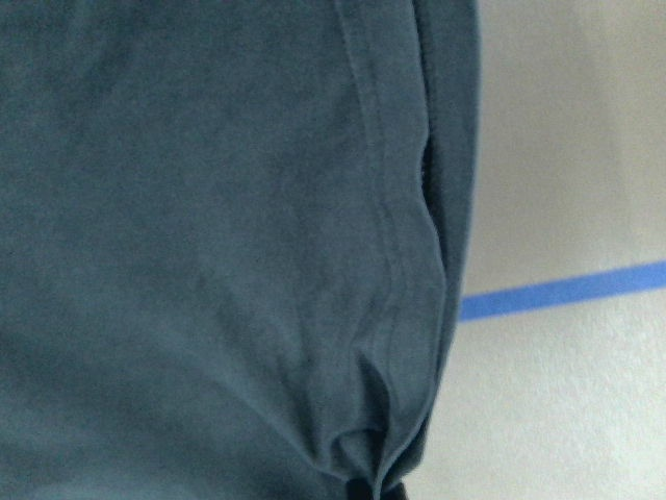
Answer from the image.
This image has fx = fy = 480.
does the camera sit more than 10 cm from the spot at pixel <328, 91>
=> Yes
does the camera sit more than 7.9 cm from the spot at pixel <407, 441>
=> Yes
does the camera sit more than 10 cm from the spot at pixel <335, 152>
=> Yes
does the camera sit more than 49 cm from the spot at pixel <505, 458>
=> No
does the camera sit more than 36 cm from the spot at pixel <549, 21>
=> No
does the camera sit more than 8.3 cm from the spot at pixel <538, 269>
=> Yes
